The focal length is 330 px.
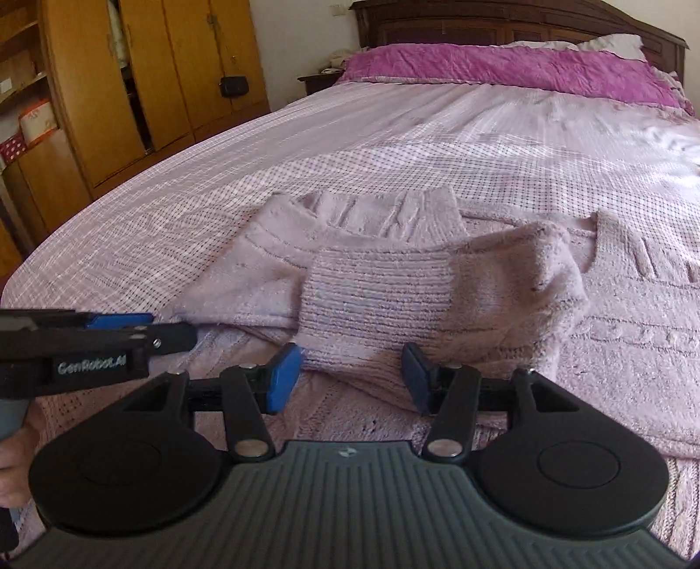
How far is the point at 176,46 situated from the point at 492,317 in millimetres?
2388

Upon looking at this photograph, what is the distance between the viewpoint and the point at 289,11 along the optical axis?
1813 mm

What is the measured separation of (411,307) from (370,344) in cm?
2.8

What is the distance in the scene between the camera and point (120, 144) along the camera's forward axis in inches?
57.69

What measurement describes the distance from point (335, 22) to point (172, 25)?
1.119 meters

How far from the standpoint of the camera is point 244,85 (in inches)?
82.32

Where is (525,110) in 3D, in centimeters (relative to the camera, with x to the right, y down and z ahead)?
(43.9, -41.5, 66.4)

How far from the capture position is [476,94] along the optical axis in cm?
85.6

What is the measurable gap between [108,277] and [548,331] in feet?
1.281

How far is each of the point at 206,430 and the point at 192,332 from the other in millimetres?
75

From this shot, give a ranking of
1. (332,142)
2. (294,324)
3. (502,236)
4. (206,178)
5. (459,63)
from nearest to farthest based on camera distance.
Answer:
1. (502,236)
2. (294,324)
3. (206,178)
4. (332,142)
5. (459,63)

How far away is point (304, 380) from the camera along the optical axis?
0.548 feet

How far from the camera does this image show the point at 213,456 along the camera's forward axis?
51mm

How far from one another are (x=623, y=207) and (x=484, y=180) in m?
0.169

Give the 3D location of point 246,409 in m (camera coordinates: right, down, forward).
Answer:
(-0.025, 0.033, 0.071)

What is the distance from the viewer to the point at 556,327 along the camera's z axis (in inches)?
4.47

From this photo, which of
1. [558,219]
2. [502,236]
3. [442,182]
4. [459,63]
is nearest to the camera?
[502,236]

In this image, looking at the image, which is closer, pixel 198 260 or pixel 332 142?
pixel 198 260

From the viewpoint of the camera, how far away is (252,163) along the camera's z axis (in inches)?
20.37

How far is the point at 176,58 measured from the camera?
1.572m

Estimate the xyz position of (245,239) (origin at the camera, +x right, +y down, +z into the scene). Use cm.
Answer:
(-8.6, -2.9, 25.7)

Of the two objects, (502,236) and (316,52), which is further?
(316,52)
